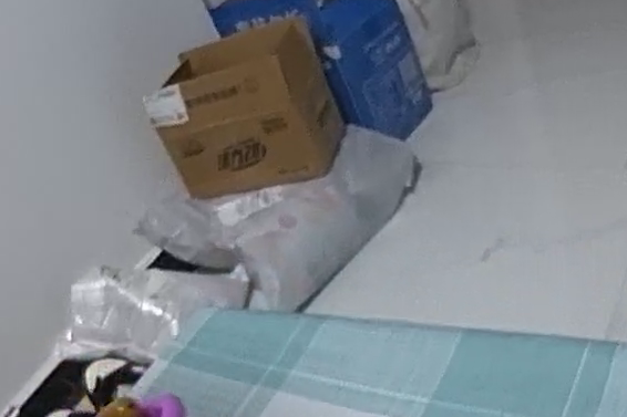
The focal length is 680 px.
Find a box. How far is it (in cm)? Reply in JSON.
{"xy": [243, 115], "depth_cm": 104.0}
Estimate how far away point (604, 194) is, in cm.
99.3
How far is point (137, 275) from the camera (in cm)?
106.9
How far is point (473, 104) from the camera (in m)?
1.365
